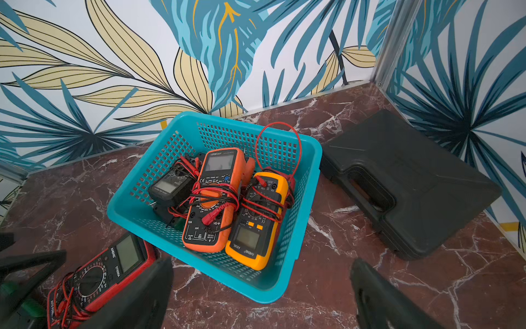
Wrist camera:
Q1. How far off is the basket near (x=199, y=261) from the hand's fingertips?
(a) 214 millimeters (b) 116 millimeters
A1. (a) 214 millimeters

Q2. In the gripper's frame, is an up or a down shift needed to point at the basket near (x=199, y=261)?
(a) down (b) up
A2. (a) down

